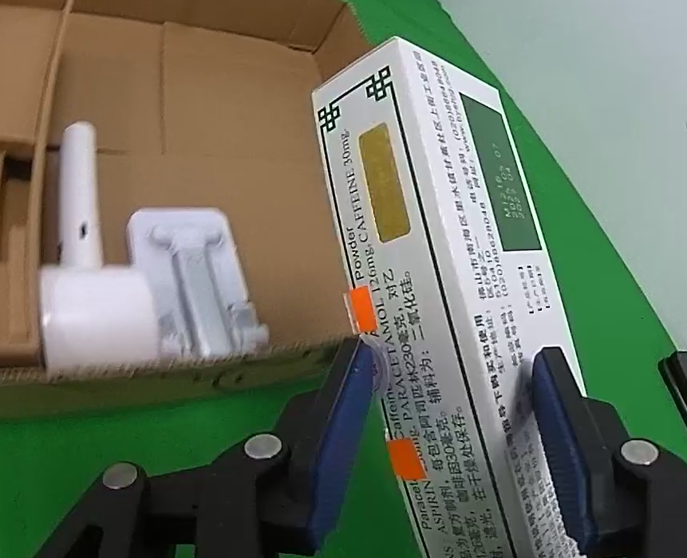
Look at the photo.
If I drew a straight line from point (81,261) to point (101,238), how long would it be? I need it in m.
It comes to 0.069 m.
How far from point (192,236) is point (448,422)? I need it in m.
Straight line: 0.210 m.
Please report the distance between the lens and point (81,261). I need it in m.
Somewhere near 0.213 m.
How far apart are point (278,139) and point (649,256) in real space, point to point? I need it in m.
Estimated: 0.525 m.
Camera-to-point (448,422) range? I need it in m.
Close to 0.115 m.
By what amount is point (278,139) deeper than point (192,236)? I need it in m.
Something like 0.119 m.
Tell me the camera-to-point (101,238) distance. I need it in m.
Point (101,238) sits about 0.276 m away.
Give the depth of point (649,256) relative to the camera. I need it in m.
It's about 0.590 m away.
